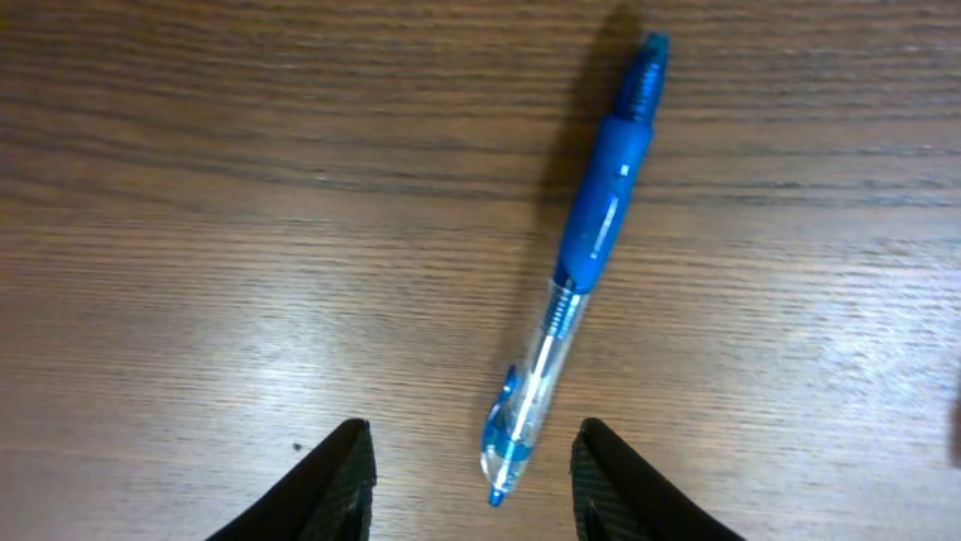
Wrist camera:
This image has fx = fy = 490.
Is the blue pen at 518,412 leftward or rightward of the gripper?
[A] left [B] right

[B] right

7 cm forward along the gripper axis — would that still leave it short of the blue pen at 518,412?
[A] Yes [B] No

[B] No

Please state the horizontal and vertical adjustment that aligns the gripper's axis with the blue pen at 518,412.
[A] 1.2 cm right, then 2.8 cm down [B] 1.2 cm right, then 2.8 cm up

[A] 1.2 cm right, then 2.8 cm down

